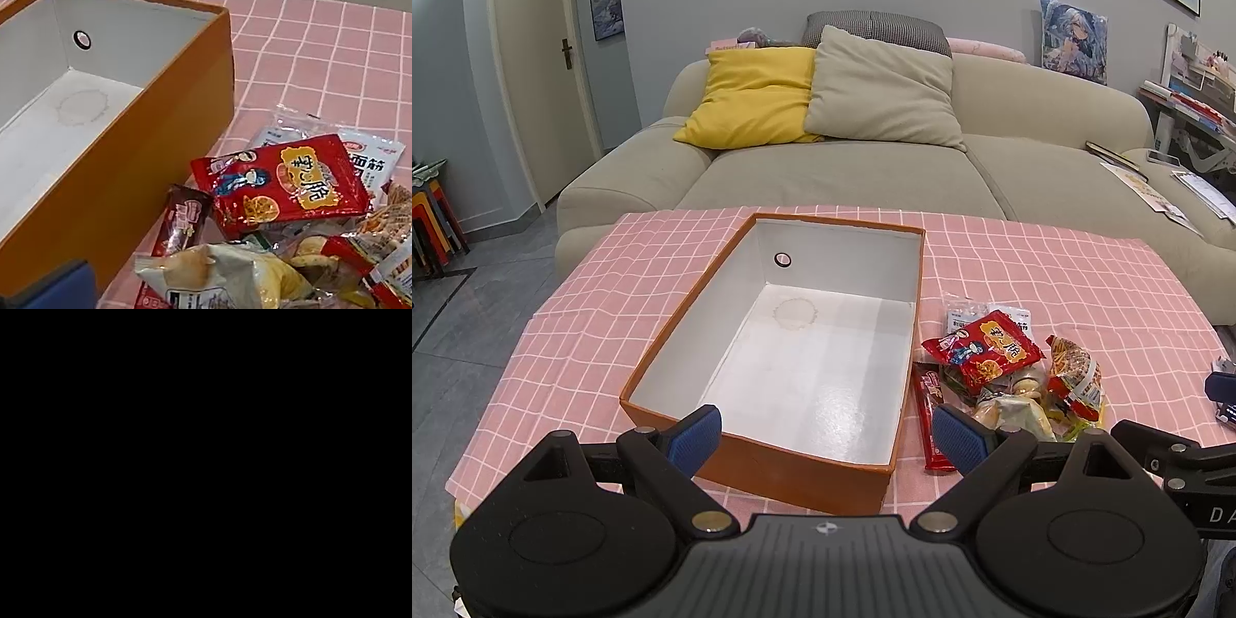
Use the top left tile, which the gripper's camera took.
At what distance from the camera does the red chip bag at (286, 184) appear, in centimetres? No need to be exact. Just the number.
38
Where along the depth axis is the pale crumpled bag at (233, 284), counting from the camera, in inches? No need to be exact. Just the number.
12
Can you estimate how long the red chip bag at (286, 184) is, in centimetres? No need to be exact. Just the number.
11
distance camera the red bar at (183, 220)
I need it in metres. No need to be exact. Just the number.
0.39
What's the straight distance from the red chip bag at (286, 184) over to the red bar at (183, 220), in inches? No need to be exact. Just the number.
3
